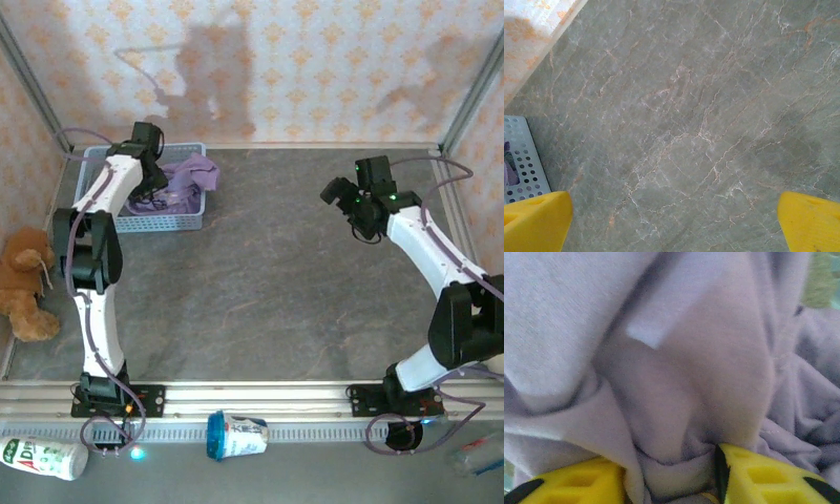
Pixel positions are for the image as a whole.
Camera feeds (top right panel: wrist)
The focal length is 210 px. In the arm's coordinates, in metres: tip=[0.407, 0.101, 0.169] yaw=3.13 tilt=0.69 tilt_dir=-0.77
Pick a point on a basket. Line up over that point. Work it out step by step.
Basket: at (519, 158)
Spot straight below the gripper: (746, 157)
Gap right in the picture ~ -0.403 m
Gap up in the picture ~ -0.028 m
Picture right, in the arm's axes = (cos(yaw), sin(yaw)) = (cos(3.13), sin(3.13)) = (-1.000, 0.012)
Picture up, in the arm's axes = (-sin(yaw), cos(yaw)) = (-0.012, -1.000)
Move = gap right * picture right + gap up * picture up = -0.403 * (-1.000, 0.012) + (-0.028) * (-0.012, -1.000) = (0.403, 0.023) m
Goal = tip + move = (0.407, 0.101) + (0.403, 0.023) = (0.810, 0.124) m
Distance to move = sqrt(0.403**2 + 0.023**2) = 0.404 m
Lined up before the move (within 0.02 m)? 0.404 >= 0.02, so no
